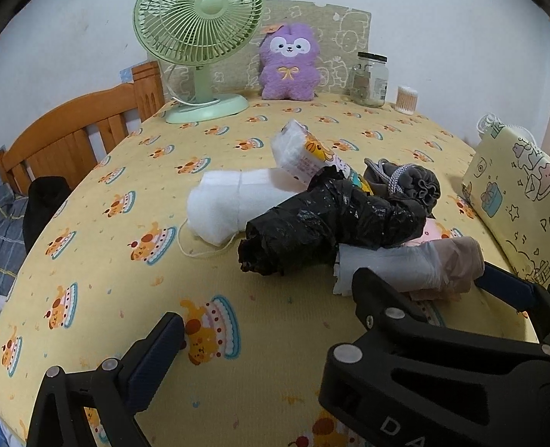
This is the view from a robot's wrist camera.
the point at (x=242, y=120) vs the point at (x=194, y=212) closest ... point at (x=194, y=212)
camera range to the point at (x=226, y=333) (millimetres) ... 106
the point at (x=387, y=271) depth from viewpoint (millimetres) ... 108
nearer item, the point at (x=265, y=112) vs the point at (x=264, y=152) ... point at (x=264, y=152)
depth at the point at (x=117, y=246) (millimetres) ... 153
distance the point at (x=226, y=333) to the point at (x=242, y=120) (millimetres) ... 345
